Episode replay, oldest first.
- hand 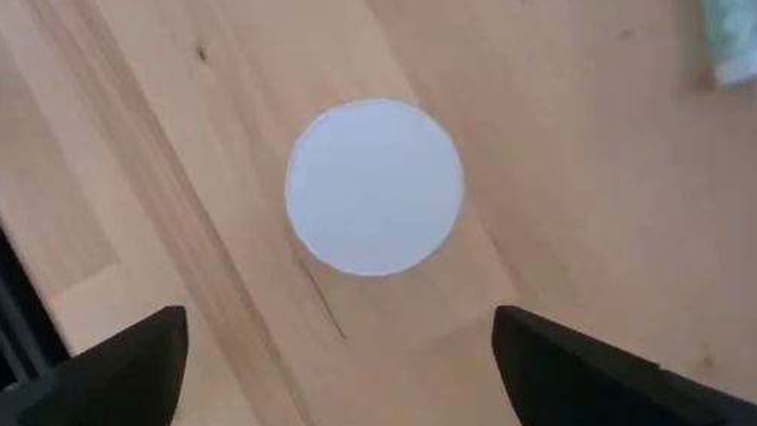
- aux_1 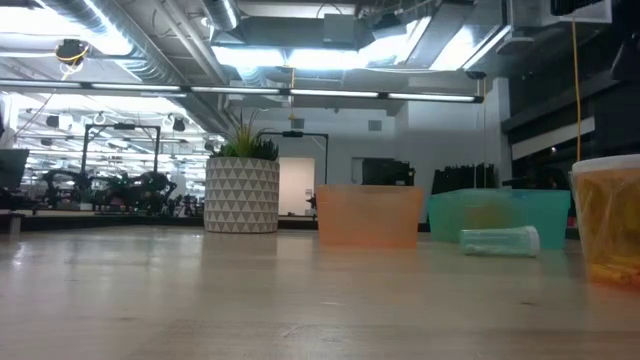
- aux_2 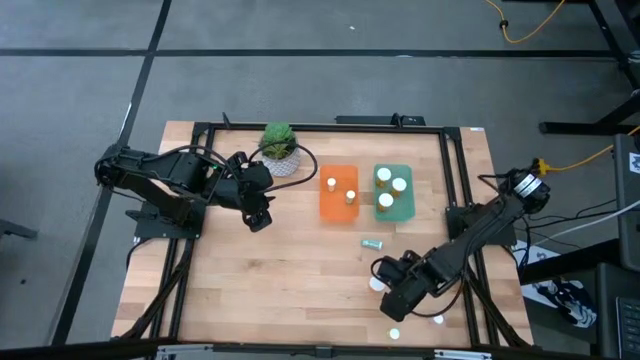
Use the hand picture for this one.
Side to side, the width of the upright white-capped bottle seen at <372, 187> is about 4.5 cm.
